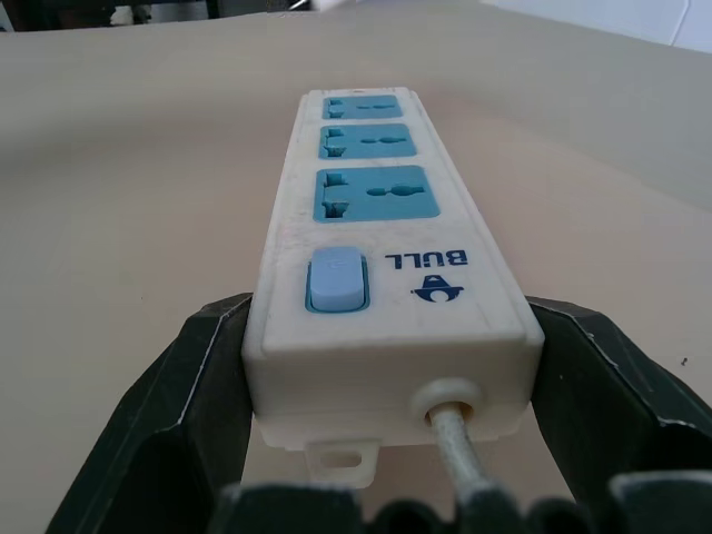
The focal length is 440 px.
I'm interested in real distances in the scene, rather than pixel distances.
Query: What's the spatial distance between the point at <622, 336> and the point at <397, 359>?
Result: about 3.6 cm
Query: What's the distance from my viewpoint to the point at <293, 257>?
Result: about 9.8 cm
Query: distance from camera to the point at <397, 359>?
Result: about 7.6 cm
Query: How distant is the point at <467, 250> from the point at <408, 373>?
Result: about 3.3 cm
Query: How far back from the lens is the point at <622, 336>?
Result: about 6.9 cm
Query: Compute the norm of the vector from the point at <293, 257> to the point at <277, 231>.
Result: about 1.3 cm
